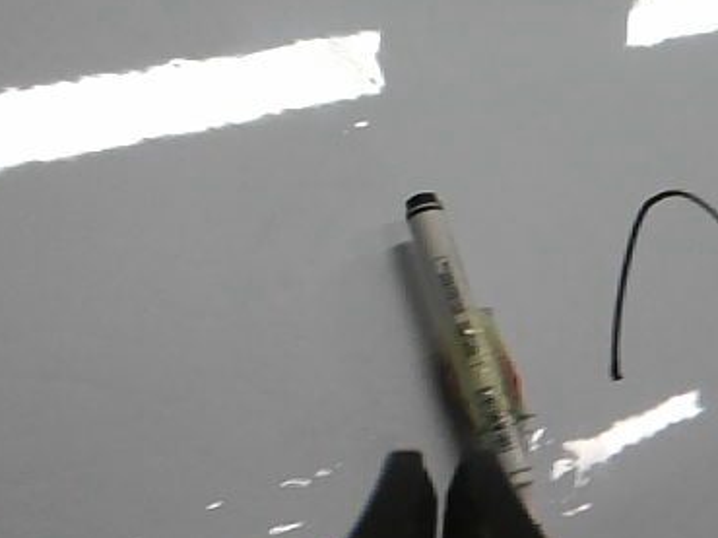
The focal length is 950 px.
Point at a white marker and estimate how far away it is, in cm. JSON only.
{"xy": [480, 364], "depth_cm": 34.4}
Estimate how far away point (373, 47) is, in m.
0.425
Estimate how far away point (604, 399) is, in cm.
39.0
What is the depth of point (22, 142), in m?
0.339
